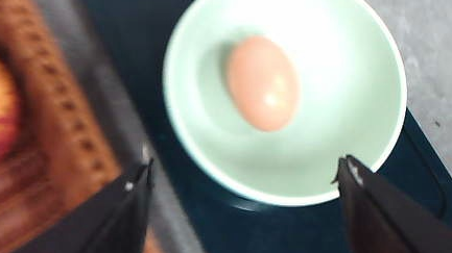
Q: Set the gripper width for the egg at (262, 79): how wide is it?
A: Approx. 4.7 cm.
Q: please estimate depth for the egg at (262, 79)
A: Approx. 31.6 cm.
